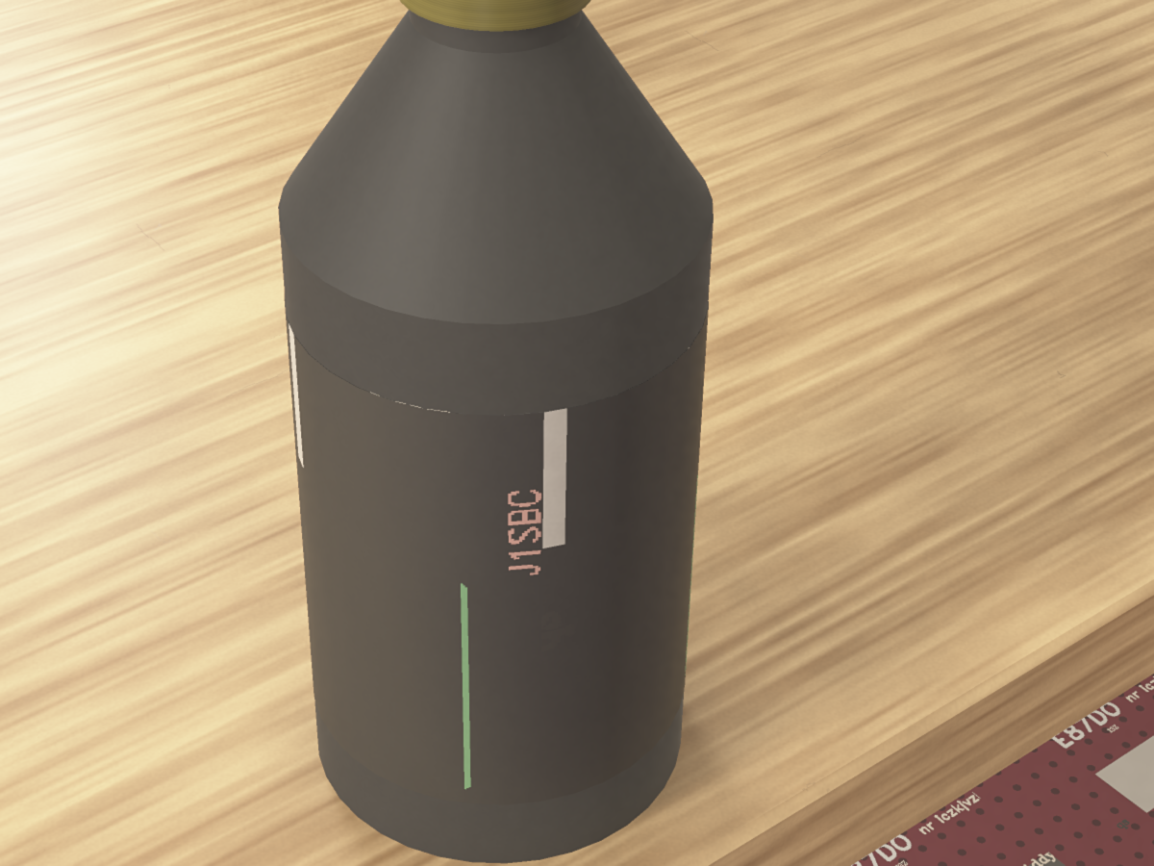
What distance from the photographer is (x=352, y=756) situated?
0.392 metres

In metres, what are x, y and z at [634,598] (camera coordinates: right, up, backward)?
(0.010, -0.028, -0.367)

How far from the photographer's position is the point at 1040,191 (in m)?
0.586

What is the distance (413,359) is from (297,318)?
0.026 m

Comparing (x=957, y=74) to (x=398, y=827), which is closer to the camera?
(x=398, y=827)

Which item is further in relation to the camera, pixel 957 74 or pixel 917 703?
pixel 957 74

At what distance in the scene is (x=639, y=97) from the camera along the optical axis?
340mm

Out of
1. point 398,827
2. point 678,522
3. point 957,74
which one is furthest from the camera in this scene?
point 957,74

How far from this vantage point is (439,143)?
32.3 cm

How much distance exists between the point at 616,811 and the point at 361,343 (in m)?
0.110

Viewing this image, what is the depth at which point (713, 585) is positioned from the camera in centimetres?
45.4

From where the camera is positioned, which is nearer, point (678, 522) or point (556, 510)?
point (556, 510)

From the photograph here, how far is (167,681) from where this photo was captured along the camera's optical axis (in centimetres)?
42.9

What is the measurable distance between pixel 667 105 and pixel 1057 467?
0.185 metres

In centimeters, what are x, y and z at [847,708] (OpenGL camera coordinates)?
(5.2, -5.3, -42.6)

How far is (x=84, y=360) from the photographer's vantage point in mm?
516

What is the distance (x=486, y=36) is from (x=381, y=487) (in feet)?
0.243

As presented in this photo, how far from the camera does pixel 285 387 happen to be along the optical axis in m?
0.508

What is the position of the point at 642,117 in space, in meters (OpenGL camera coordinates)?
(0.010, 0.048, -0.338)

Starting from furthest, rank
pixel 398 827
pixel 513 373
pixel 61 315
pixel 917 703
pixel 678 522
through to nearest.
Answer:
pixel 61 315
pixel 917 703
pixel 398 827
pixel 678 522
pixel 513 373

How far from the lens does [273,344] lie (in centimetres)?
52.2

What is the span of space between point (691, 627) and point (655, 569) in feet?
0.256

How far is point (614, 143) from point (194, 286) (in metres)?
0.235
